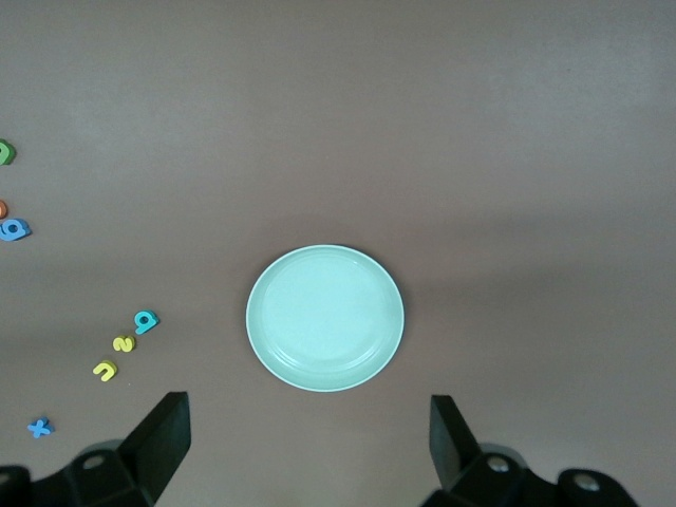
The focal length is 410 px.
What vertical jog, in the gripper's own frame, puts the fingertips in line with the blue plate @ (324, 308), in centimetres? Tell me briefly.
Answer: You'd move 5.2 centimetres down.
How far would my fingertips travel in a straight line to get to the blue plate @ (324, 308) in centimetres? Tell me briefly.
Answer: That's about 36.7 centimetres.
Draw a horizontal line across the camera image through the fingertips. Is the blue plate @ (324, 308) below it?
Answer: No.
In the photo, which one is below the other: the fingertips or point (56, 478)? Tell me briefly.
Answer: In the photo, point (56, 478) is below the fingertips.
